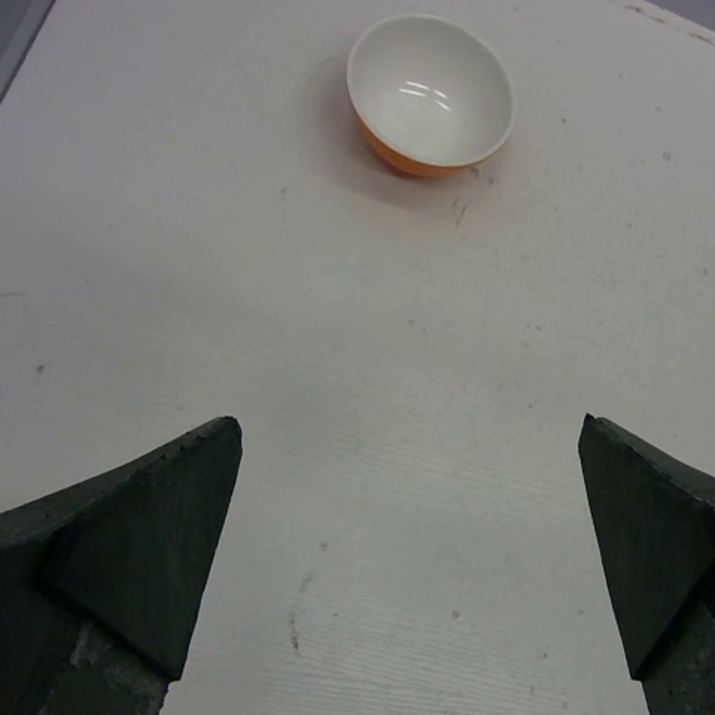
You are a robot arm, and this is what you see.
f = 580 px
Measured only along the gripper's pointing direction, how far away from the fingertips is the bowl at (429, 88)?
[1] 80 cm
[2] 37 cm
2

